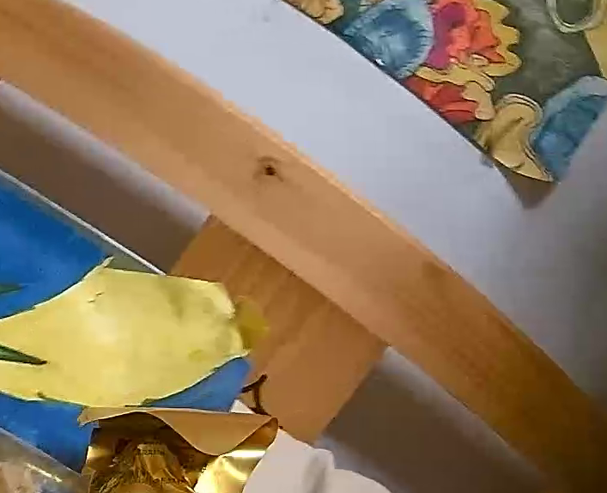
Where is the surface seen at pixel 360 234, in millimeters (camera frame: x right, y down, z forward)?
(29, -7, 335)

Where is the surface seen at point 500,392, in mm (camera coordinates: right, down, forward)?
(115, 78, 353)

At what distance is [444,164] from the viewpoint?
413mm

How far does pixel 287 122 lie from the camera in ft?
1.305

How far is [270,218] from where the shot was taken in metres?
0.328

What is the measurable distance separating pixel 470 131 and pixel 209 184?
188mm

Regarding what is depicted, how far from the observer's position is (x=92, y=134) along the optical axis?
31.5 centimetres

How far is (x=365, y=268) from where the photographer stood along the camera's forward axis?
1.104 ft

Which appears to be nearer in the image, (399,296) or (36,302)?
(36,302)

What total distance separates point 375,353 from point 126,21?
0.823 ft

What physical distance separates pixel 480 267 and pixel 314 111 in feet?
0.480

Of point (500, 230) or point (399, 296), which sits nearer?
point (399, 296)

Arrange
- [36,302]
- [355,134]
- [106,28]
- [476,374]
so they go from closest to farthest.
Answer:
[36,302]
[106,28]
[476,374]
[355,134]

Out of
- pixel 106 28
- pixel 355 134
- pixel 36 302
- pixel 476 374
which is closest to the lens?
pixel 36 302

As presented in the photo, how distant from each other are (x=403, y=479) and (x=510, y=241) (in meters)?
0.173

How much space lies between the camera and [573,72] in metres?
0.419

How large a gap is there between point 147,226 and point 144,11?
0.150 metres

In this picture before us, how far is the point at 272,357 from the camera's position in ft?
1.095

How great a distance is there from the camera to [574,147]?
423 mm

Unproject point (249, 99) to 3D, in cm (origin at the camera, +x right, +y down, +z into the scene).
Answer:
(-3.0, -9.2, 39.4)

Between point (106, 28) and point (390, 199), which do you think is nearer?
point (106, 28)

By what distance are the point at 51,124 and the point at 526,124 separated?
0.984 feet

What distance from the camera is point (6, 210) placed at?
0.300 metres
